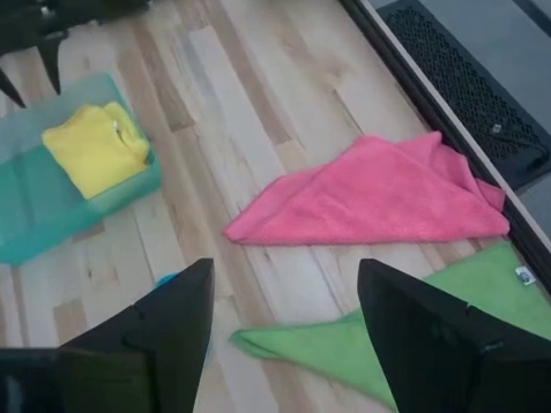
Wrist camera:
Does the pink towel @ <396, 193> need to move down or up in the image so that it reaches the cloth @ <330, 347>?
Down.

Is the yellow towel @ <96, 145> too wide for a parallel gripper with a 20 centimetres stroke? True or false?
False.

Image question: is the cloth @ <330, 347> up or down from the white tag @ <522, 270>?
Down.

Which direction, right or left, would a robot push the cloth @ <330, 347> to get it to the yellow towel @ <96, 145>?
Left.

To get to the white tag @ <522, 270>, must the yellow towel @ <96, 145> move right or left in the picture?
Right.

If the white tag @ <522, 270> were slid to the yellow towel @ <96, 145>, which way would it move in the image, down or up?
Up.

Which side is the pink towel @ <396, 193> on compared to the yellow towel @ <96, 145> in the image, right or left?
Right.

